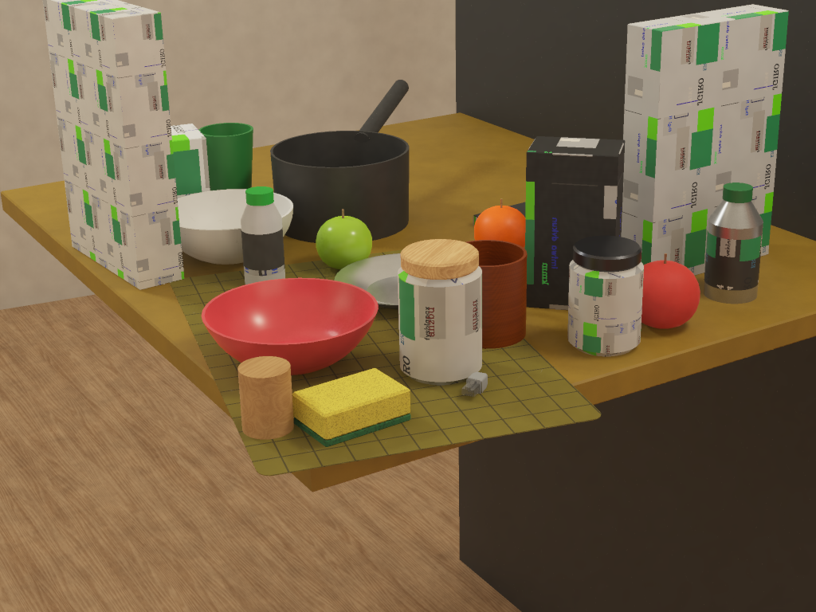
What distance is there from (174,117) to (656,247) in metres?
2.517

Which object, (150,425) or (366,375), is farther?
(150,425)

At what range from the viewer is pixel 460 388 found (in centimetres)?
124.5

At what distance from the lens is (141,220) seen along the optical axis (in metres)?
1.468

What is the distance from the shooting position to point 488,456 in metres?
2.360

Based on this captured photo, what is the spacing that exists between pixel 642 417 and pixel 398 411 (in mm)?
859

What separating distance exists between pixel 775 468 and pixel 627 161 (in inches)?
20.47

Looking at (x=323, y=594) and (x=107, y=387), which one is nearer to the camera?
(x=323, y=594)

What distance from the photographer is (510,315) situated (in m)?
1.320

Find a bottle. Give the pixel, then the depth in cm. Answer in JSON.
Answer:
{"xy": [733, 247], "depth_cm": 140.0}

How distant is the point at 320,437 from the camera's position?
1.148 metres

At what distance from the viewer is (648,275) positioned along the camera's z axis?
1.339 meters

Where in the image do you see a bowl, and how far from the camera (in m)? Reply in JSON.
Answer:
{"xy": [292, 321], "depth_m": 1.362}

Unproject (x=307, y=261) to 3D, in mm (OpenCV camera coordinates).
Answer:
(-115, -51, 1568)

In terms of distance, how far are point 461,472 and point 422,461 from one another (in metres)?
0.438

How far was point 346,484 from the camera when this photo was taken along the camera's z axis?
110.40 inches

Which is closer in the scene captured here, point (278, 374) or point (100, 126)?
point (278, 374)

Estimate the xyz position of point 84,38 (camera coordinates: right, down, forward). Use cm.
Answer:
(-34.5, -28.5, 145.0)

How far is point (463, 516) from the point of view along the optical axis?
2.487 m
